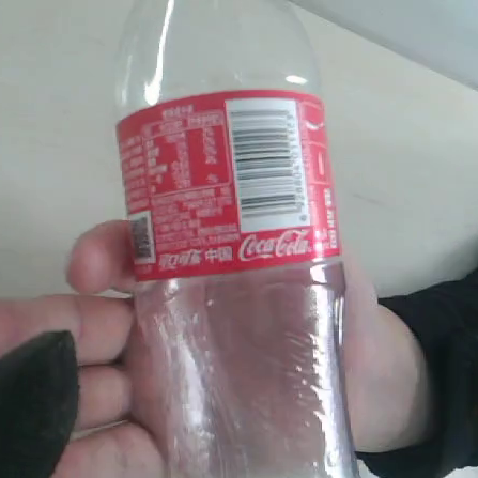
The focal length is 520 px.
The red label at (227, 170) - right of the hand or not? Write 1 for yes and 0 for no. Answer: 0
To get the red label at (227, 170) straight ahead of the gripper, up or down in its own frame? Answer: Up.
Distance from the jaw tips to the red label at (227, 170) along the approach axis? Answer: 0.017 m.
